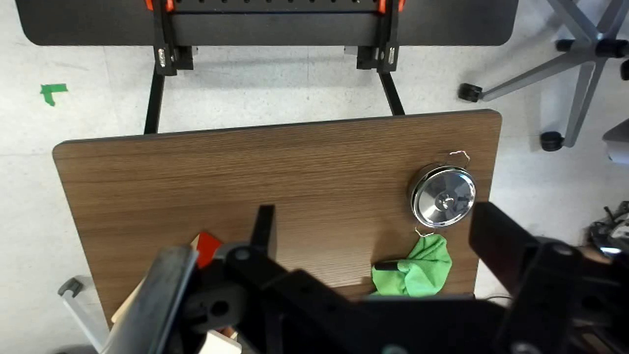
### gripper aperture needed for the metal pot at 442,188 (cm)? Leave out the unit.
9.9

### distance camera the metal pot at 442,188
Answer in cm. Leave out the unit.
53.5

